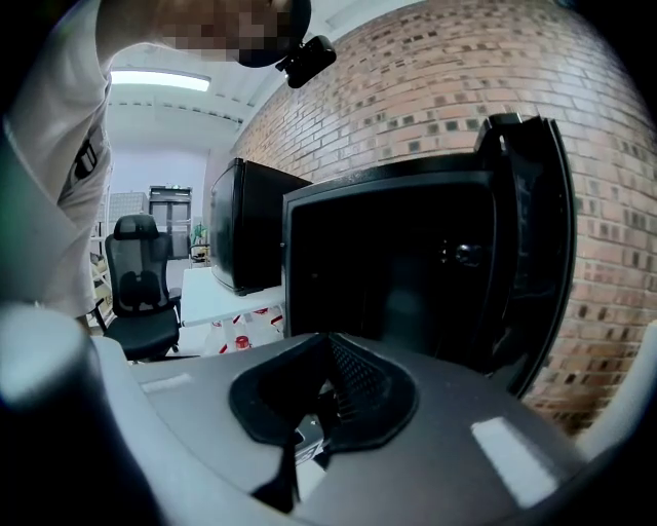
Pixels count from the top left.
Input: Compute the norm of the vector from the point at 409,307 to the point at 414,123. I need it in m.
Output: 0.632
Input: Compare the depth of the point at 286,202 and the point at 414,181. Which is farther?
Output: point at 286,202
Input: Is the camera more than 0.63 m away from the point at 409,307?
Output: nope
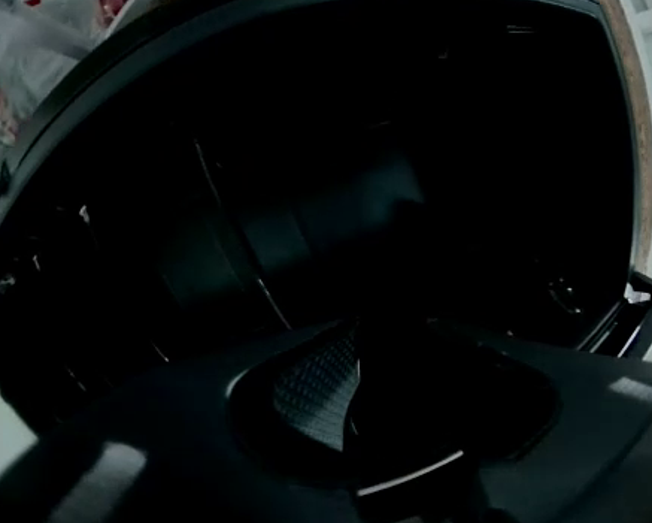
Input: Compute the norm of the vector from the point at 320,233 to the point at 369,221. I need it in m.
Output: 0.095
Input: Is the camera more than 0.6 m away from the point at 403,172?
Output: nope
